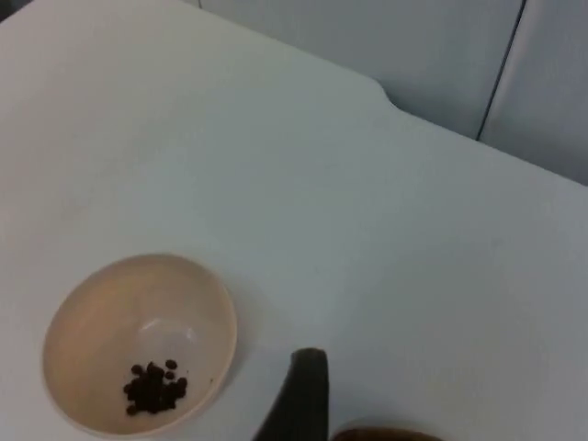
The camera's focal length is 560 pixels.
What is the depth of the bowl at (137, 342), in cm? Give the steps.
True size ≈ 13.5 cm
Edges: (101, 269), (177, 421)
Size in pixels = sqrt((177 - 101)^2 + (421 - 269)^2) = 170 px
Depth = focal length * true size / size in pixels = 560 * 13.5 / 170 = 44.5 cm
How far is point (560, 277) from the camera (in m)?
0.51
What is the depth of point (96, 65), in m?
0.69
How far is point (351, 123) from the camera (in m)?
0.62
